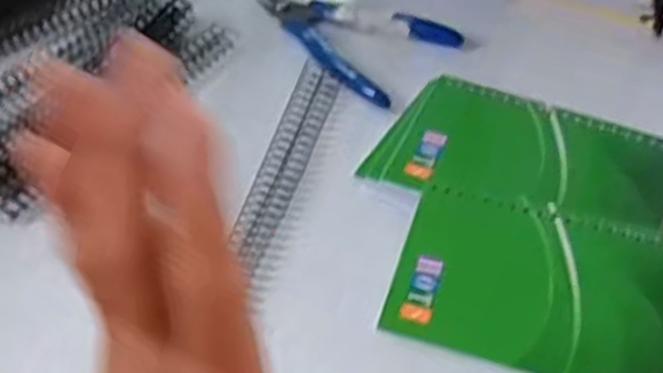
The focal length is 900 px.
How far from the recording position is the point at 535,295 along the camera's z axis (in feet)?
1.284

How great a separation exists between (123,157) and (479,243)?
23.4cm

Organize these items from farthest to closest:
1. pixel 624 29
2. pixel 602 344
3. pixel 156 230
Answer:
pixel 624 29 > pixel 602 344 > pixel 156 230

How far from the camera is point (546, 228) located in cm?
40.4

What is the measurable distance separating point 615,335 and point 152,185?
24.4cm

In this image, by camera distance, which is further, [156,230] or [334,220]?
[334,220]

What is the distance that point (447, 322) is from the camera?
1.296 ft

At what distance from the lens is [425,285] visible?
1.318 ft

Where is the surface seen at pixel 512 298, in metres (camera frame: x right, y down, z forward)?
(0.080, 0.049, 0.393)

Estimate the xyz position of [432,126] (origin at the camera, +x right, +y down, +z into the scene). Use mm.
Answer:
(51, -31, 455)

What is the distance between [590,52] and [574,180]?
0.366 feet

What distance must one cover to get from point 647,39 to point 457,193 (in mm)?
171

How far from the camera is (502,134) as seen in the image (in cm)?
44.8

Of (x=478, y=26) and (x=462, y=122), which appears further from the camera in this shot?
(x=478, y=26)

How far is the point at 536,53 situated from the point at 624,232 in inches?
5.88

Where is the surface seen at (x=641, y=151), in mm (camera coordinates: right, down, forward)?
(152, -17, 436)

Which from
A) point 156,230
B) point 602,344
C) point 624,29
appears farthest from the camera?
point 624,29

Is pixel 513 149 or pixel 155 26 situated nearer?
pixel 513 149

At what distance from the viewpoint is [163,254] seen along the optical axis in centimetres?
21.1

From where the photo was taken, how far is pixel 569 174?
0.429 m

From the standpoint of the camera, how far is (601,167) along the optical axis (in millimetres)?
431

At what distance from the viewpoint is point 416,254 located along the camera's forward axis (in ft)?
1.342

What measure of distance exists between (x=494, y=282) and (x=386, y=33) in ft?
0.597
